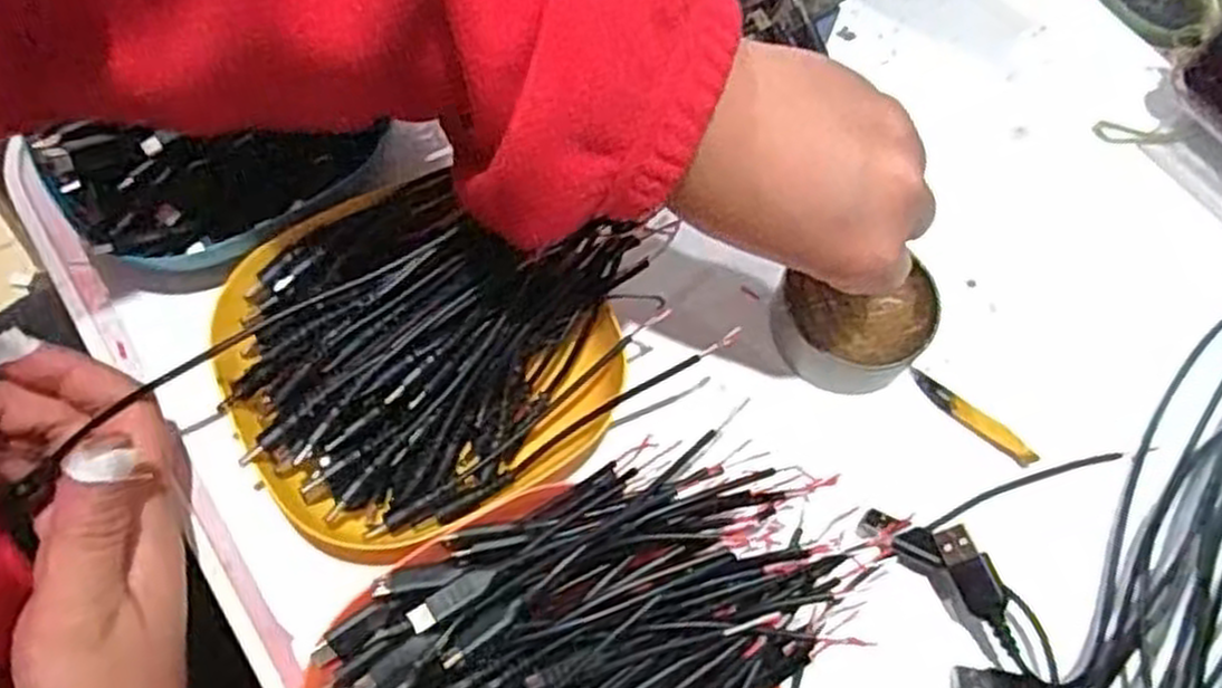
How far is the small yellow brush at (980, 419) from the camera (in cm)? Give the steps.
Edges: (910, 373), (1037, 461)
Actual size across the line of sight ≈ 6.4 cm
Apparent size = √((1037 - 910)² + (461 - 373)²) = 155 px
Focal length ≈ 900 px
Distance from the camera = focal length · actual size / apparent size = 900 · 6.4 / 155 = 37.2 cm
